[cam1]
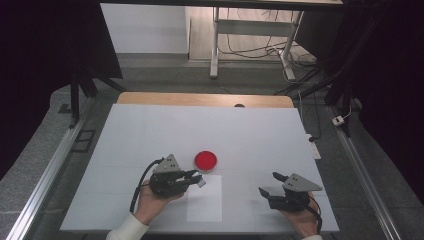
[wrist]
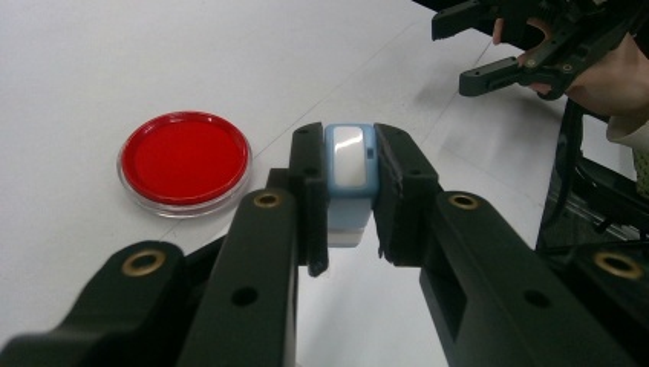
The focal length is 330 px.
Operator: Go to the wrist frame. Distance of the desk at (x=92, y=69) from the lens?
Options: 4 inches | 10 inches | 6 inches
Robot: 10 inches
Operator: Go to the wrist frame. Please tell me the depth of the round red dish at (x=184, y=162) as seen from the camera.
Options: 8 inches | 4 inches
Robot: 8 inches
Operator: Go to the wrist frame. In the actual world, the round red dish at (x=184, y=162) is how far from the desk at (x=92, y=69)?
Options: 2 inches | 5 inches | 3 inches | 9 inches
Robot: 5 inches
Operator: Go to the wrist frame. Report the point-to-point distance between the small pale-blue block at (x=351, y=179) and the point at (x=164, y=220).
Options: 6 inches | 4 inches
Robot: 6 inches
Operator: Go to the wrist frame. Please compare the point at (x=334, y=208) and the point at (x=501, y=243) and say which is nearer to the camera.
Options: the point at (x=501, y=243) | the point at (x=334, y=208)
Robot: the point at (x=501, y=243)
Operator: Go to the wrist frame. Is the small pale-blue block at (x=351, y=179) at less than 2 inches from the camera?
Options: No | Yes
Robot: No
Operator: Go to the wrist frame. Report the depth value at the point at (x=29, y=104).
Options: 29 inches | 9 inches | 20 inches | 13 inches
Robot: 9 inches
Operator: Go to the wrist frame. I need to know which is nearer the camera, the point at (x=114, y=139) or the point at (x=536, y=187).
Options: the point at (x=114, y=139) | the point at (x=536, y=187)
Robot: the point at (x=114, y=139)
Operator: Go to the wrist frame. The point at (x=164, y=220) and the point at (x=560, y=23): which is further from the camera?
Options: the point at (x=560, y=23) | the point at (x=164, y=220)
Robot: the point at (x=560, y=23)
